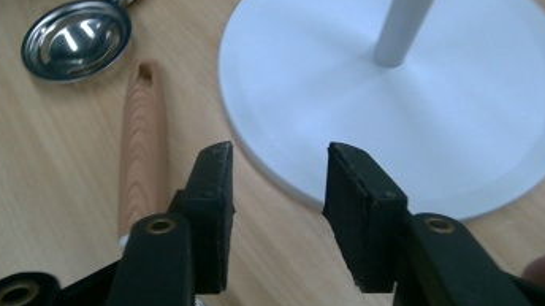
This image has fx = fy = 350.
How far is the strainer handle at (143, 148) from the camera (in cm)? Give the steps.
Physical span ≈ 2.5 cm
Opposite edges: (121, 148), (168, 149)
Span in pixels = sqrt((168 - 121)^2 + (149 - 148)^2) = 47 px
Depth = focal length * physical span / span in pixels = 350 * 2.5 / 47 = 18.6 cm
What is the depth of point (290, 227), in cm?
18.0
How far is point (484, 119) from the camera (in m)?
0.19
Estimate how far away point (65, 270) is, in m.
0.18
